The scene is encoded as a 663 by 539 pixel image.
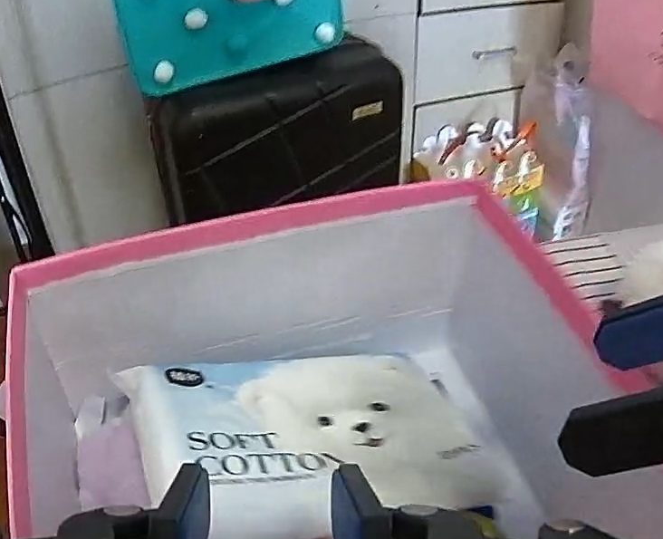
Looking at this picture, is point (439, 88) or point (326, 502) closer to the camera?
point (326, 502)

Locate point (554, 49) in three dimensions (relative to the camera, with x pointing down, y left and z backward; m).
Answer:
(-0.435, -0.444, -1.235)

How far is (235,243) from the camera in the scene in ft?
0.858

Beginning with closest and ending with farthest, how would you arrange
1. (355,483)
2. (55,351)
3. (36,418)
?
1. (355,483)
2. (36,418)
3. (55,351)

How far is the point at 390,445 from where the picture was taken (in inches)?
9.77

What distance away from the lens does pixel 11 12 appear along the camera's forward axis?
0.812 meters

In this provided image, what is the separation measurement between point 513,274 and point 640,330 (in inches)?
3.46

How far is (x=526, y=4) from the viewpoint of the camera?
1.147m

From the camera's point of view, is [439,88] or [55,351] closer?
[55,351]

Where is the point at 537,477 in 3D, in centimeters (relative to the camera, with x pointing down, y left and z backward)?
(8.7, -9.0, -27.2)

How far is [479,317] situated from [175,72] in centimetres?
62.4

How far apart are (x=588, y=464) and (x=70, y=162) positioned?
39.07 inches

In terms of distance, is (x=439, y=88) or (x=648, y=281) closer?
(x=648, y=281)

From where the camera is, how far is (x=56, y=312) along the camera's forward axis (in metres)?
0.250

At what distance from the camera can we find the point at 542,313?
250 millimetres

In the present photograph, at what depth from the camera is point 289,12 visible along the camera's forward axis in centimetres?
81.2

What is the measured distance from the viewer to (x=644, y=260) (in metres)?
0.333

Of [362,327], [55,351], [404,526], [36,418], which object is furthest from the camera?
[362,327]

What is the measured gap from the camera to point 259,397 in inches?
10.12

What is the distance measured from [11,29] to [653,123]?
0.950 meters

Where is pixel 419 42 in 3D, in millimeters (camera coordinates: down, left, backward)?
(-393, -157, -1118)

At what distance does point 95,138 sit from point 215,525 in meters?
0.901

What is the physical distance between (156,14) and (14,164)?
40.4cm
